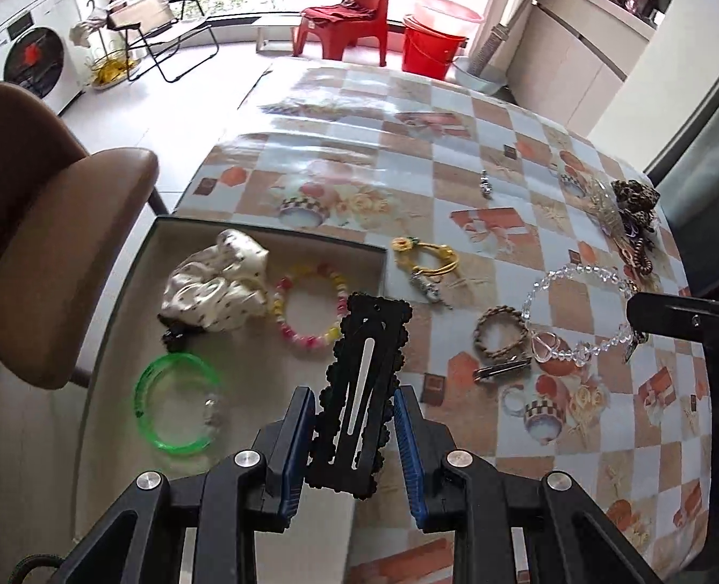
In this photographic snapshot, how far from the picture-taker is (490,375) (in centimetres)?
26.1

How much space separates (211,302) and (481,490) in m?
0.206

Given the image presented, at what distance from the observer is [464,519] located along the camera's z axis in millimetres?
59

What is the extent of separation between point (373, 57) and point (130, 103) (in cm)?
141.0

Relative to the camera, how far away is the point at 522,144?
425 millimetres

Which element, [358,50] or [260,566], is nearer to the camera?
[260,566]

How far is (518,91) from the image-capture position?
4.613 ft

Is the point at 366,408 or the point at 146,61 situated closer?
the point at 366,408

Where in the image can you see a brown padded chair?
(23,223)

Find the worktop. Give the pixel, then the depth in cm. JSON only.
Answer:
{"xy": [592, 427], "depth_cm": 25.4}

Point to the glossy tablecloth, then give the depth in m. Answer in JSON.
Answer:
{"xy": [329, 121], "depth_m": 0.390}

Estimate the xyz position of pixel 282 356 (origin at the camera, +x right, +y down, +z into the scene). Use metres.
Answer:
(-0.059, 0.050, 0.249)

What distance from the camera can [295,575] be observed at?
175mm

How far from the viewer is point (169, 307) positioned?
0.756 feet

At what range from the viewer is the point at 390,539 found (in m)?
0.200

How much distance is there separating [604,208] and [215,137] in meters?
1.341

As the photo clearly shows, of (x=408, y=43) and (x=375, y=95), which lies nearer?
(x=375, y=95)

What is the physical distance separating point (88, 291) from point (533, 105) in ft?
5.849

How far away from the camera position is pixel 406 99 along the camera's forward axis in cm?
43.0

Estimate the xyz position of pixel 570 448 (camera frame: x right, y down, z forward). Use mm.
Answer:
(203, 146, 243)
